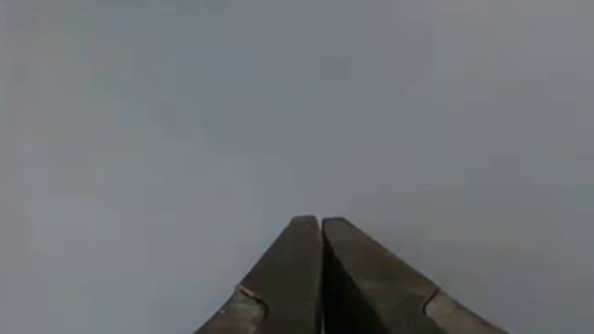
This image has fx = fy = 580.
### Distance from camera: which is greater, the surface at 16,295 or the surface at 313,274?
the surface at 16,295

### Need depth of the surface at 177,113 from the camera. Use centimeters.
13.1 cm

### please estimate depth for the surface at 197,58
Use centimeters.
13.6 cm

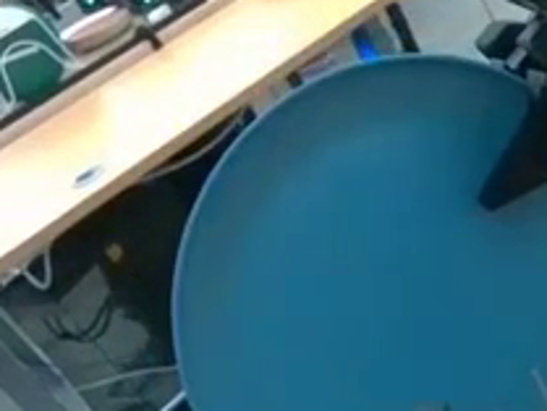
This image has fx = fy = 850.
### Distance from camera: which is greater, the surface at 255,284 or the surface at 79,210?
the surface at 79,210

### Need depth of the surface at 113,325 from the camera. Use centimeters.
235.4 cm

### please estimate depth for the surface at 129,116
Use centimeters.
209.6 cm

